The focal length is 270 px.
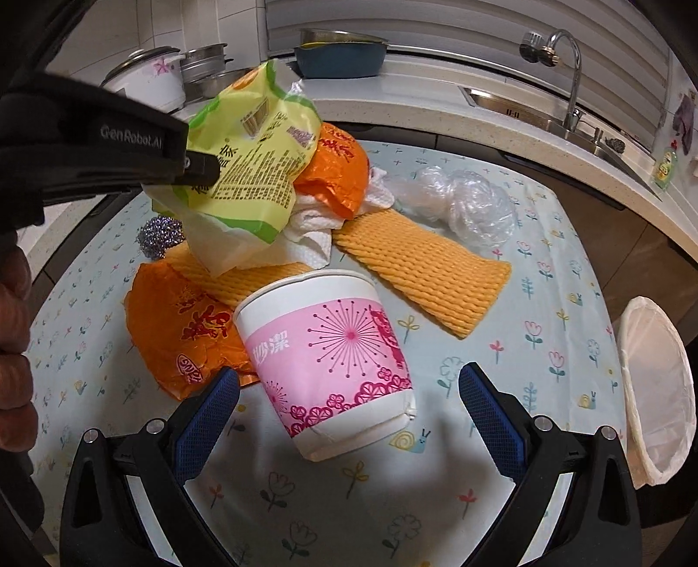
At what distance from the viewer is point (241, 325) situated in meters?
0.134

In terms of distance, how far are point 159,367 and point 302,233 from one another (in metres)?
0.131

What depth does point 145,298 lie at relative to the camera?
5.70 inches

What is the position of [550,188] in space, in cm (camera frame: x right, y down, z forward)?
(34.5, -18.1, 34.6)

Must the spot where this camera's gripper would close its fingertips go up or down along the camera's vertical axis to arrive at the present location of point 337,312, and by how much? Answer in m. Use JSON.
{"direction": "up", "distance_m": 0.027}

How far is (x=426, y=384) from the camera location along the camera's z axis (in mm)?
147

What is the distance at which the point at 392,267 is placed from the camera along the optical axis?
0.187m

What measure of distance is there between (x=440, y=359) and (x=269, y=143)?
0.574 feet

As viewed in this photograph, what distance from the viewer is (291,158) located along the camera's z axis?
15.1 centimetres

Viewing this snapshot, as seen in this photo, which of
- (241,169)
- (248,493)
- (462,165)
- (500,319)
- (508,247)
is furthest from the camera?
(462,165)

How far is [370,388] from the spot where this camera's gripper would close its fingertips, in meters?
0.015

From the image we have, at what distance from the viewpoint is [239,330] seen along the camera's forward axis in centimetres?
13.6

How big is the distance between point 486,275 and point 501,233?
5.3 cm

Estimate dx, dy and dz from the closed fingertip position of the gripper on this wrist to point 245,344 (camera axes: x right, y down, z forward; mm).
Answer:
(-56, -10, 4)

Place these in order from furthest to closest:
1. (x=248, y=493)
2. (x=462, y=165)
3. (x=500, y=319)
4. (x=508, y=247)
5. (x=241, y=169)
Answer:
1. (x=462, y=165)
2. (x=508, y=247)
3. (x=500, y=319)
4. (x=241, y=169)
5. (x=248, y=493)

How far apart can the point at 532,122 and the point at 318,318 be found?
947 mm

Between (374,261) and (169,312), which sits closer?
(169,312)

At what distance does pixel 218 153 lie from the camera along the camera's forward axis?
13.5 centimetres

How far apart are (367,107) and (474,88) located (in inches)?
23.95

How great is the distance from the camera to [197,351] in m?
0.122

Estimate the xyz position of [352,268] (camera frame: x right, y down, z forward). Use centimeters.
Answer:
(0.1, -1.9, 20.6)

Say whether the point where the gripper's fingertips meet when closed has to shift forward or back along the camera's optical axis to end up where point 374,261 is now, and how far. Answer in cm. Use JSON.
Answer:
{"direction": "forward", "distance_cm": 6.6}

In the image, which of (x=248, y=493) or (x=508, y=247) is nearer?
(x=248, y=493)

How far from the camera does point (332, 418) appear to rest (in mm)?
108

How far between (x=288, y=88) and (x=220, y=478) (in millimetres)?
268

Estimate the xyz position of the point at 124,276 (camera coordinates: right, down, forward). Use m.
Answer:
(-0.242, -0.018, 0.214)

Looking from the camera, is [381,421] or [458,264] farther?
[458,264]
